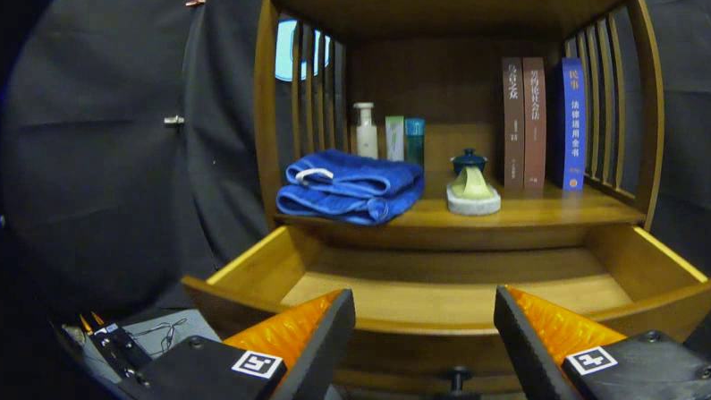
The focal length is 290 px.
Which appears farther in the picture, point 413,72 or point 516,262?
point 413,72

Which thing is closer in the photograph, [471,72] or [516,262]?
[516,262]

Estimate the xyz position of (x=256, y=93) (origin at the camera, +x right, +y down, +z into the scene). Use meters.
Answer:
(-0.147, -0.163, 0.371)

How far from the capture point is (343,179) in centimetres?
40.2

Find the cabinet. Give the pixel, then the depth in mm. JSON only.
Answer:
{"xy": [457, 110], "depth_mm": 601}

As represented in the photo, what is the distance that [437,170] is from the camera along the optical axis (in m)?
0.65

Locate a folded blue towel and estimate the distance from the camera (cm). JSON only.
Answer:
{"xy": [349, 186], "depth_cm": 38.8}

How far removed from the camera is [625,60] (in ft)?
1.74

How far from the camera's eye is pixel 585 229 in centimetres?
38.0

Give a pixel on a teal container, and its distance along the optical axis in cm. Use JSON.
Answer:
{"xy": [415, 140], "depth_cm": 54.8}

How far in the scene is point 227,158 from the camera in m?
1.20

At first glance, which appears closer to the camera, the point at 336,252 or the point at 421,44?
the point at 336,252

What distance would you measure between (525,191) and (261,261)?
418 mm

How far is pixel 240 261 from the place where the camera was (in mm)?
319

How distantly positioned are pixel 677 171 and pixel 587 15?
2.110ft

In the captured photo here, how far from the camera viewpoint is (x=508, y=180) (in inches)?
18.17

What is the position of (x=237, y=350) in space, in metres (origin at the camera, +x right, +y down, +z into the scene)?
(-0.043, 0.057, 0.080)

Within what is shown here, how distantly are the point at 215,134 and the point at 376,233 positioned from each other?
100.4cm

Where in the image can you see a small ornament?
(469, 162)

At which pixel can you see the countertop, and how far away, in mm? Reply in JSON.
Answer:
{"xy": [535, 210], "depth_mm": 336}

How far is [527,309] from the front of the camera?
0.10 metres

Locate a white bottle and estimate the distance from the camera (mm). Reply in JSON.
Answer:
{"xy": [366, 130], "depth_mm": 575}

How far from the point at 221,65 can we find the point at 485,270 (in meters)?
1.31
